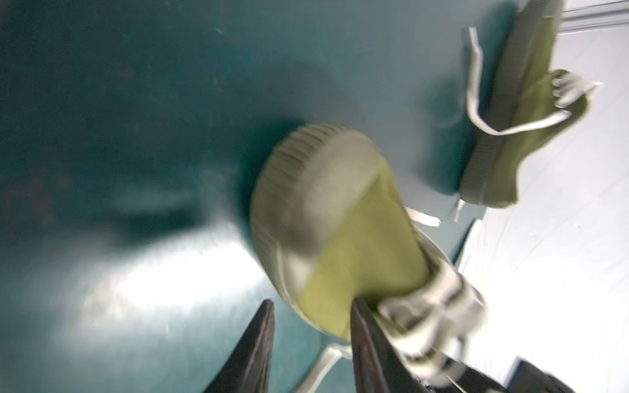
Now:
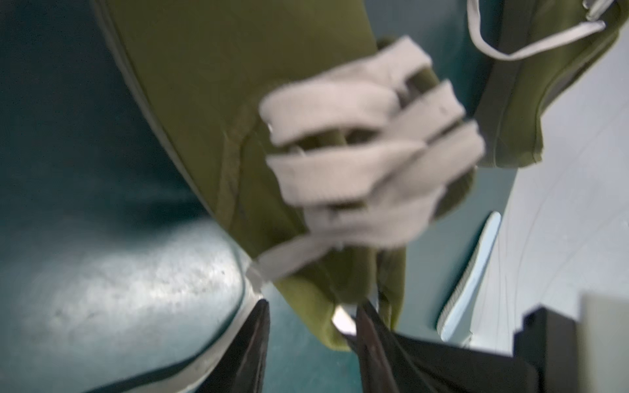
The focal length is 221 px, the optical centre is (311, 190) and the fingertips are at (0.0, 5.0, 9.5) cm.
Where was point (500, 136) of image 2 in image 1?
[487, 187]
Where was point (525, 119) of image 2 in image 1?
[505, 178]
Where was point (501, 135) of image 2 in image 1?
[487, 187]
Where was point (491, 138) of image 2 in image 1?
[479, 189]
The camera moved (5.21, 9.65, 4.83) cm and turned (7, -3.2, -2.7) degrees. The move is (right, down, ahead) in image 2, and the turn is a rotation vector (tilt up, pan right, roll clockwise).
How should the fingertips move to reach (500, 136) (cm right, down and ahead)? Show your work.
Match in image 1: (487, 187)
Lens distortion: small
Without the rotation = (487, 187) rotated by (-7, 3.2, 2.7) degrees = (509, 224)
Disparity in y = 224 − 136 = 88 px
Pixels from centre = 224 − 190 = 34 px
Depth = (focal length × move down − pixels from centre × move ahead) ÷ disparity = (221 × 9.65 − 34 × 4.83) ÷ 88 = (2132.65 − 164.22) ÷ 88 = 1968.43 ÷ 88 = 22.4 cm
Right of the camera ≈ 19.3 cm
Down from the camera ≈ -5.2 cm
From the fingertips = (right, down, depth) − fingertips = (19.3, -5.2, 22.4) − (0.0, 5.0, 9.5) = (19.3, -10.2, 12.9) cm
Would closing now pinch that exact spot? no
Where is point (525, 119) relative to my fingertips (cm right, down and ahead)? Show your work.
Match in image 1: (505, 178)
Lens distortion: small
Without the rotation = (505, 178) rotated by (-7, 3.2, 2.7) degrees = (528, 215)
Disparity in y = 215 − 119 = 96 px
Pixels from centre = 215 − 190 = 25 px
Depth = (focal length × move down − pixels from centre × move ahead) ÷ disparity = (221 × 9.65 − 25 × 4.83) ÷ 96 = (2132.65 − 120.75) ÷ 96 = 2011.9 ÷ 96 = 21.0 cm
Right of the camera ≈ 20.5 cm
Down from the camera ≈ -6.4 cm
From the fingertips = (right, down, depth) − fingertips = (20.5, -6.4, 21.0) − (0.0, 5.0, 9.5) = (20.5, -11.4, 11.5) cm
Would closing now pinch that exact spot? no
